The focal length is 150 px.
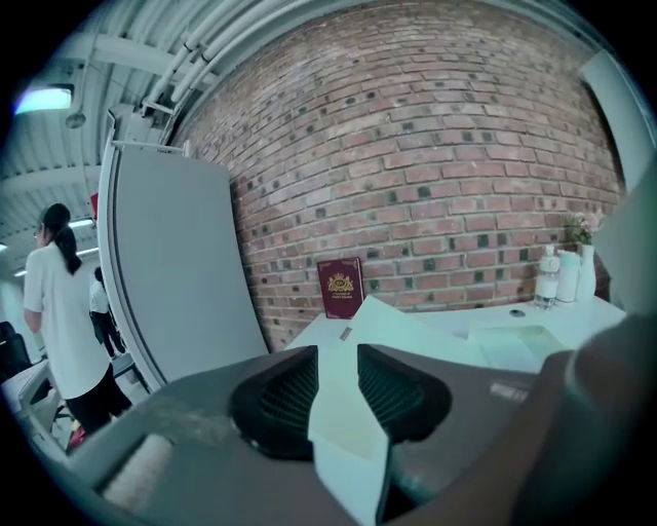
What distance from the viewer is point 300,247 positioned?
2.020 ft

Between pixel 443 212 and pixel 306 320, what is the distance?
0.685 metres

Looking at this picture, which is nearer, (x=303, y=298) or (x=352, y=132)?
(x=352, y=132)

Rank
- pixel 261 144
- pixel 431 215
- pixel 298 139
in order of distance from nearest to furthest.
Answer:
1. pixel 431 215
2. pixel 298 139
3. pixel 261 144

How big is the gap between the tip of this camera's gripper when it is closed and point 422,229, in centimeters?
46.8

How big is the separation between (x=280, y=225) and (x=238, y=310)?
433mm

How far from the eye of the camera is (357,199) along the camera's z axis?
496 mm

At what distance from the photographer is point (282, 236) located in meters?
0.636

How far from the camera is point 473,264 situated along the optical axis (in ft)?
1.314

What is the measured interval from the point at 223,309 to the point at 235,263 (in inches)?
8.38

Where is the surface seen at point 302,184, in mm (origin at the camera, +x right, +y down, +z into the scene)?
(-116, -320, 555)

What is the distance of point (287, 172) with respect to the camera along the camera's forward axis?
564mm

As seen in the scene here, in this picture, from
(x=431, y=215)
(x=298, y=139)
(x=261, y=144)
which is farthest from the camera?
(x=261, y=144)

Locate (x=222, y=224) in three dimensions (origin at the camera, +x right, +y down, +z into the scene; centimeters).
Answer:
(-48.0, -18.3, 58.0)

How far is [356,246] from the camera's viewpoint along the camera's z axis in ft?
1.753

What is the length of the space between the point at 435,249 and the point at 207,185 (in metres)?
0.904

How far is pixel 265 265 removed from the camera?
70.5 centimetres

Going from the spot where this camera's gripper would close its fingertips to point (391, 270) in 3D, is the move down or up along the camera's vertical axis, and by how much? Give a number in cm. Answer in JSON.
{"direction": "up", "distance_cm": 3.8}

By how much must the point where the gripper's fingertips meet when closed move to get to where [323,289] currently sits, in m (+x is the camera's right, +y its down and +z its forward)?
(-0.038, 0.031, 0.451)

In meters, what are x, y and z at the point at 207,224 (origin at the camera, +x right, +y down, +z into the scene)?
(-0.502, -0.169, 0.514)

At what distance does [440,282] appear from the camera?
453mm

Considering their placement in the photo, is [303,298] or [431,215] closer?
[431,215]

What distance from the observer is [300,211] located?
0.582 metres

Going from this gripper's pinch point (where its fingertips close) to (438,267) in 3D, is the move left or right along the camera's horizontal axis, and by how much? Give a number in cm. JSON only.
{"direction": "right", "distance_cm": 34.2}

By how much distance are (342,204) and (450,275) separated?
44.0 cm

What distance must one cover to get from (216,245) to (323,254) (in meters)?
0.454

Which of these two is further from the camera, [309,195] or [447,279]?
[309,195]
